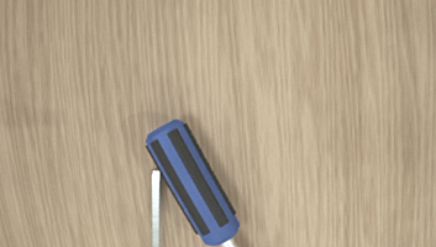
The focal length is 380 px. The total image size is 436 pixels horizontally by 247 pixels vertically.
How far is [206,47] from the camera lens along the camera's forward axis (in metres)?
0.221

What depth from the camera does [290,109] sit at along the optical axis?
0.715 feet

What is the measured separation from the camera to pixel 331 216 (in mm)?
221

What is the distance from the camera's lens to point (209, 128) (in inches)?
8.93

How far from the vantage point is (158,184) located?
0.228 m

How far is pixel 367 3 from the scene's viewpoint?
204 millimetres

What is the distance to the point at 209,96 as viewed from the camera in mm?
224

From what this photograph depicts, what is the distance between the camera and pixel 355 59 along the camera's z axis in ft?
0.685
